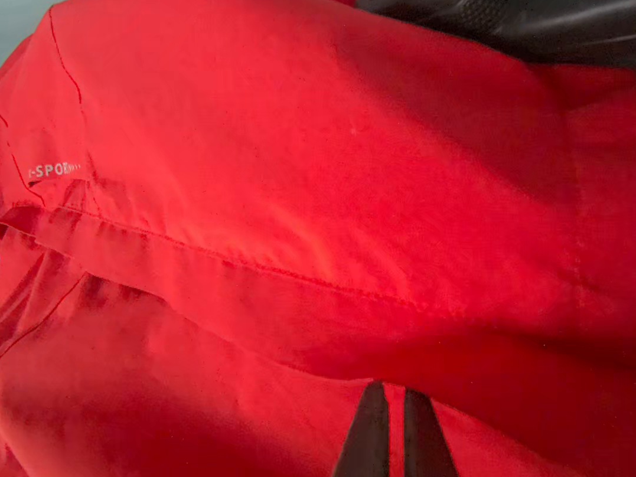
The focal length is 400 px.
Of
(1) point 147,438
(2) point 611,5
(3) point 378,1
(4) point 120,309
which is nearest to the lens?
(2) point 611,5

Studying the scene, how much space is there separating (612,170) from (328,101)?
76 mm

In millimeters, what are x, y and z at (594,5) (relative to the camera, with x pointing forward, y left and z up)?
(79, -66, 52)

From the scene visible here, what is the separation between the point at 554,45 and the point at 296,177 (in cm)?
8.0

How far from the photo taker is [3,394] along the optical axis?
23.0 centimetres

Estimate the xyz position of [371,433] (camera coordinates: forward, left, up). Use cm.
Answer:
(8.0, -1.1, -3.4)

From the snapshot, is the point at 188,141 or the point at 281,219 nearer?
the point at 281,219

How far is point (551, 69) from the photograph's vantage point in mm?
103

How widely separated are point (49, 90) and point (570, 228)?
11.33 inches

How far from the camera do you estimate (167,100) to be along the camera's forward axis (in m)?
0.157

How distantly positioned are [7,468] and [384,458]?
1.016ft

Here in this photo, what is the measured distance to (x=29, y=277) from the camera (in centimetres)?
31.2

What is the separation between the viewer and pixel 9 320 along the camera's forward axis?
0.282 meters

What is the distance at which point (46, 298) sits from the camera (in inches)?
10.54

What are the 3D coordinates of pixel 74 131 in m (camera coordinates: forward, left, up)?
(0.244, 0.130, 0.057)

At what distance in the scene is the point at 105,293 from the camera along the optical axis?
0.237 meters

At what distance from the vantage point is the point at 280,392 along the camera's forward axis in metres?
0.149

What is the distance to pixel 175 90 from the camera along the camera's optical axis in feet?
0.501

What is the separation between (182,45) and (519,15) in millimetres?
116

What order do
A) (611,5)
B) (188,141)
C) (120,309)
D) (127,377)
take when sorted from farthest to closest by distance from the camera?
(120,309), (127,377), (188,141), (611,5)

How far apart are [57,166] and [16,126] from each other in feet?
0.346

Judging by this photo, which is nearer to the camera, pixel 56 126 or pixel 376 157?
pixel 376 157

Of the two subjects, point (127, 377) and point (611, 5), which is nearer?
point (611, 5)
